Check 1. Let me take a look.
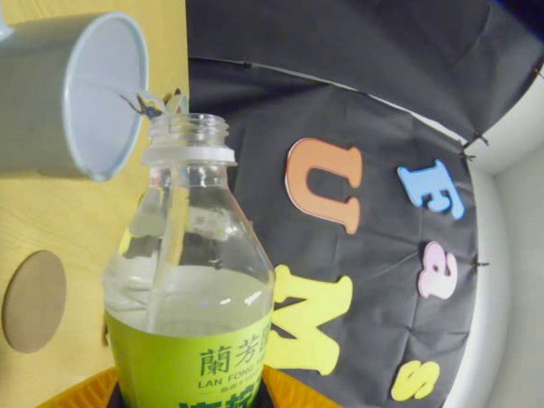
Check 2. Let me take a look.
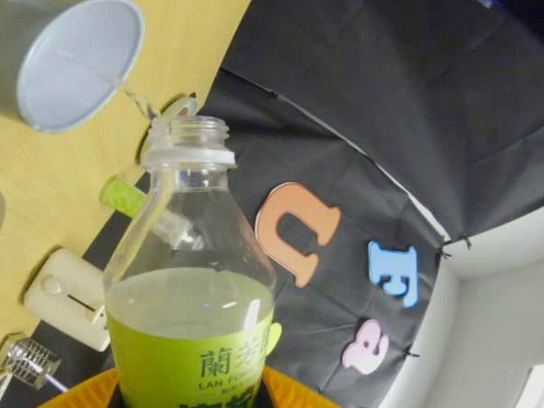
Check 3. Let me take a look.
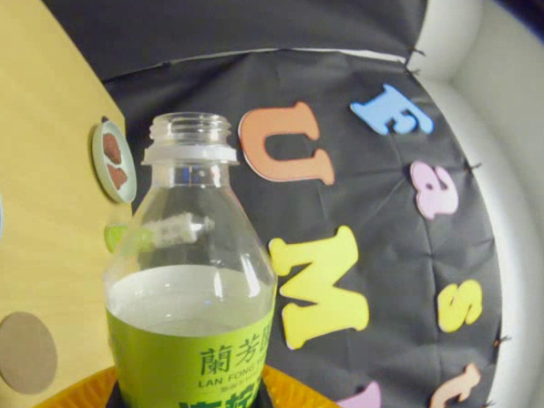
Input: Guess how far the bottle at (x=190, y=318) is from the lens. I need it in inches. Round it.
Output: ~3 inches.
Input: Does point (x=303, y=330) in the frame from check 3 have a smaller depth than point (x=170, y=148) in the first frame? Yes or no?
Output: No.
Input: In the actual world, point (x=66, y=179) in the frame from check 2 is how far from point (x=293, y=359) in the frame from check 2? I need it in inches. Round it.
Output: ~34 inches.
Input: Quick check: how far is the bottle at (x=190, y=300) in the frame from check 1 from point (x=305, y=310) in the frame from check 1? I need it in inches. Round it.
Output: ~30 inches.
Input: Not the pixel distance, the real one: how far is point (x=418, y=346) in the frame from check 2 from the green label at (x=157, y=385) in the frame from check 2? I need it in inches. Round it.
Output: ~65 inches.
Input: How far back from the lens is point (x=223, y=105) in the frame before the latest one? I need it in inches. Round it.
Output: ~35 inches.
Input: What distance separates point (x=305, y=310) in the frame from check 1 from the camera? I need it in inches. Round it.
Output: ~31 inches.
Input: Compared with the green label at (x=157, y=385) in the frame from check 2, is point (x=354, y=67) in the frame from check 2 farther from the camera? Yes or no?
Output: Yes.
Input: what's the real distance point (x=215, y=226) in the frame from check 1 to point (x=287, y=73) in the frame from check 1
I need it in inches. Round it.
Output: ~42 inches.
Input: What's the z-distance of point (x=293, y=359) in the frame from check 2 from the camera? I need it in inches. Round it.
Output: ~33 inches.
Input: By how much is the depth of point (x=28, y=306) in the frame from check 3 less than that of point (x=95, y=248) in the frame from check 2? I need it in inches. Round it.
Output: 15 inches.
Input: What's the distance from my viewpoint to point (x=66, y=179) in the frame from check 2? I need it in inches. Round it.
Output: ~16 inches.
